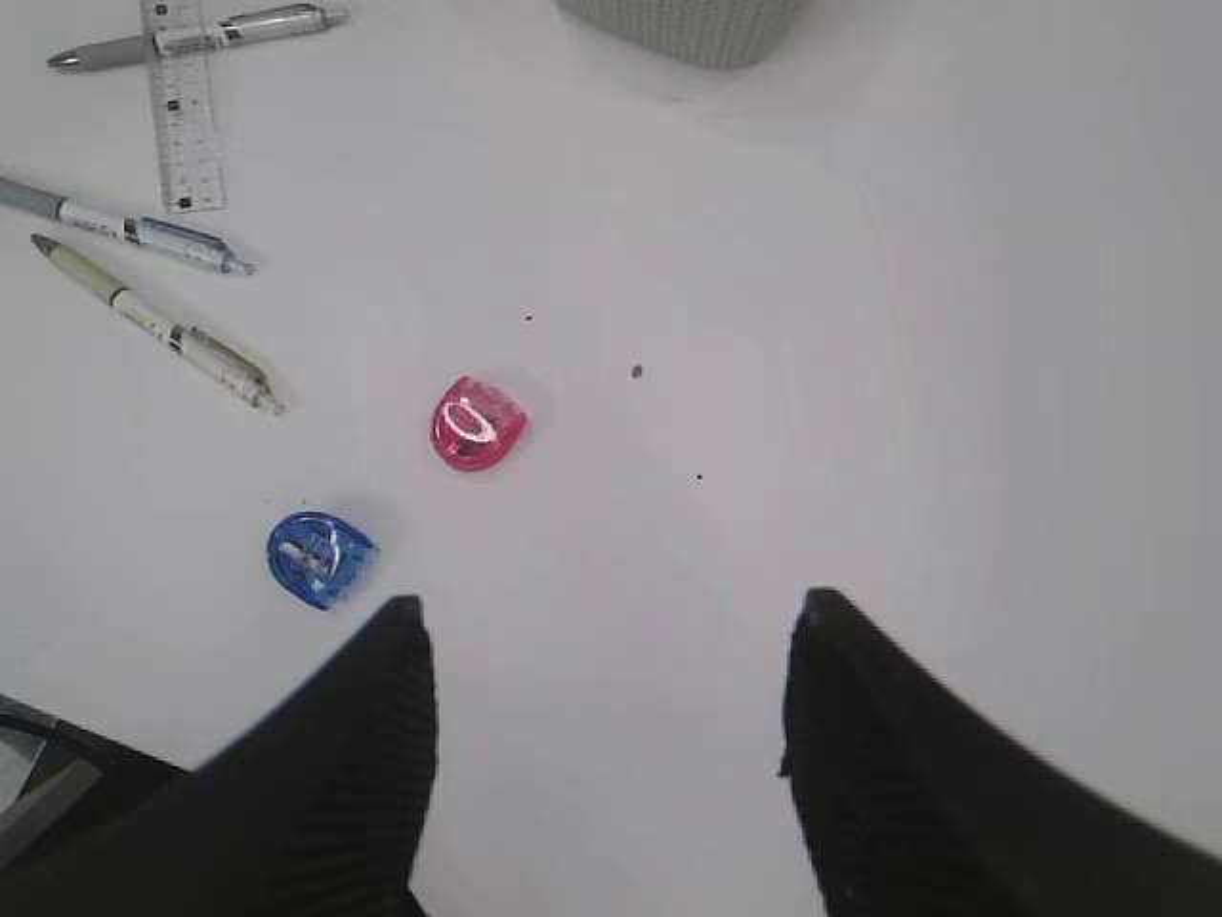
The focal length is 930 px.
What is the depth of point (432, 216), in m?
0.463
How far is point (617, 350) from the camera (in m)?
0.450
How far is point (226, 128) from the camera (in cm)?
47.0
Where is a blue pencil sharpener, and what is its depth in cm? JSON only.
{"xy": [319, 554], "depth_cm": 40.8}
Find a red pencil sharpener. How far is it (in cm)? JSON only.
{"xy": [478, 419], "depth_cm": 42.2}
